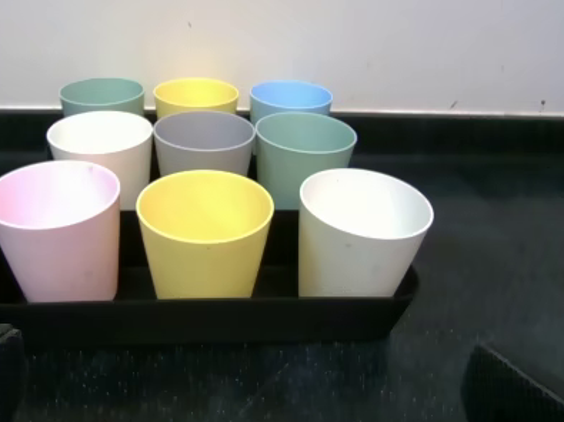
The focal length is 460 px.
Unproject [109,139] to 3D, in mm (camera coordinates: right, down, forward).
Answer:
(-139, -58, 358)

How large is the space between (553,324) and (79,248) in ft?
1.027

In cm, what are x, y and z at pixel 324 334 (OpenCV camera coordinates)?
(2.6, 7.7, 29.1)

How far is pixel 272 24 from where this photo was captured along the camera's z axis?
1.481 feet

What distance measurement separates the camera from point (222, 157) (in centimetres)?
33.1

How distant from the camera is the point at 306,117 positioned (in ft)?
1.256

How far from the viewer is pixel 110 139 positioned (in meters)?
0.359

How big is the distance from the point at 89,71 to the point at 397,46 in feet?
1.017

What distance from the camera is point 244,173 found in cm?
35.6

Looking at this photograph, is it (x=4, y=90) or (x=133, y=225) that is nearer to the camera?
(x=133, y=225)

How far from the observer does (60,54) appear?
42.7 cm

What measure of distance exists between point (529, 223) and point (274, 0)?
1.019 ft

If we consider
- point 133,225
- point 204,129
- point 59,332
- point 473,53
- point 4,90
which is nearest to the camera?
point 59,332

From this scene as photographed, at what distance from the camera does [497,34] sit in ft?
1.647

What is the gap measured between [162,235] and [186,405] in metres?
0.095

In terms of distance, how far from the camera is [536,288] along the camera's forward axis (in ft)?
1.213

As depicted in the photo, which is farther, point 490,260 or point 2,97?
point 2,97

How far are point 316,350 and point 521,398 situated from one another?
214 millimetres

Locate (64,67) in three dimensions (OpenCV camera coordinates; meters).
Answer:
(-0.214, -0.142, 0.433)

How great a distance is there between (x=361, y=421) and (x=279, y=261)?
5.22 inches

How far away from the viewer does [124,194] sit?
329 millimetres

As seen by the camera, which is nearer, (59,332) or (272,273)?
(59,332)

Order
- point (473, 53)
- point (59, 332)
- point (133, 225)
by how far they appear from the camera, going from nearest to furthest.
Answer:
1. point (59, 332)
2. point (133, 225)
3. point (473, 53)
